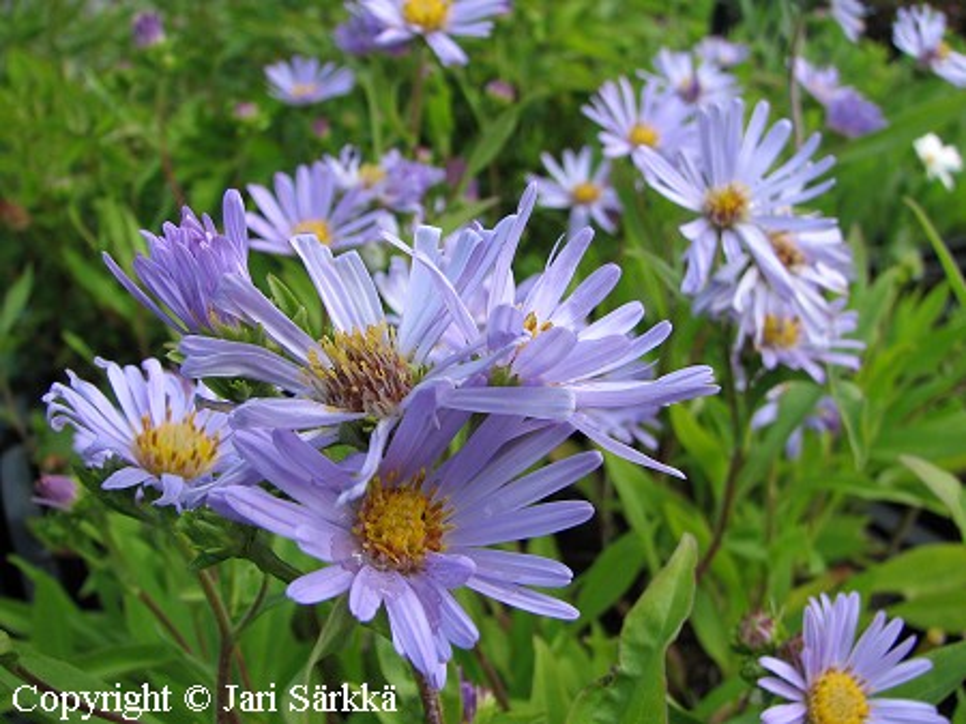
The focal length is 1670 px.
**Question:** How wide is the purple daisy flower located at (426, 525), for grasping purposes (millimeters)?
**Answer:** 37 millimeters or so.

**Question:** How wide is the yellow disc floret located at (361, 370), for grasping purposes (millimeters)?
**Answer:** 12 millimeters or so.

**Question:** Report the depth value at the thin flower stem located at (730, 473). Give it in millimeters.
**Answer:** Close to 311 millimeters.

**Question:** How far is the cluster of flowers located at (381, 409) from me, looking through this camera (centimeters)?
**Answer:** I'd estimate 17.7 centimeters.

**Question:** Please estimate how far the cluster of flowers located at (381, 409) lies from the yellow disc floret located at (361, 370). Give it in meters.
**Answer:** I get 0.006 meters.

